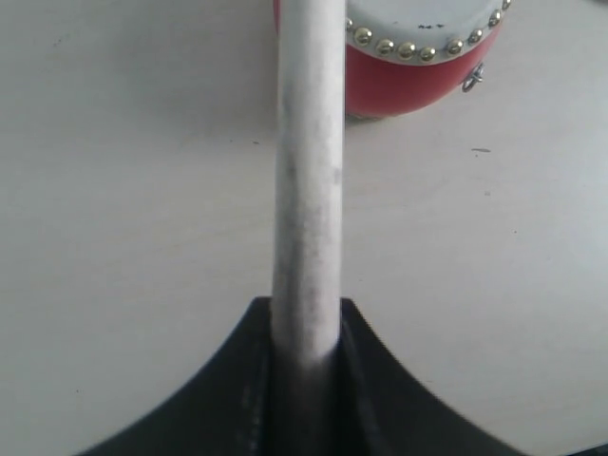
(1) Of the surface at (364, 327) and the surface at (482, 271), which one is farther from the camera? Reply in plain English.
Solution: That would be the surface at (482, 271).
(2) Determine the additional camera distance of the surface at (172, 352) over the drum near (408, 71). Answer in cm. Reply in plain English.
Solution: Just about 4.4 cm.
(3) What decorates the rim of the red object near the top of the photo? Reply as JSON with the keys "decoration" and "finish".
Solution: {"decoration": "a row of round studs", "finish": "shiny metallic"}
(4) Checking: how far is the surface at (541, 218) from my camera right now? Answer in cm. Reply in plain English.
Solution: Roughly 34.4 cm.
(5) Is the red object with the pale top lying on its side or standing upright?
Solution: It is standing upright on the pale surface.
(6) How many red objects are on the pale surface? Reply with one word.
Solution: One
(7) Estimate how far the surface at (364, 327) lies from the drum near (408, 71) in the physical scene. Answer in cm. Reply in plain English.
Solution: 19.1 cm or so.
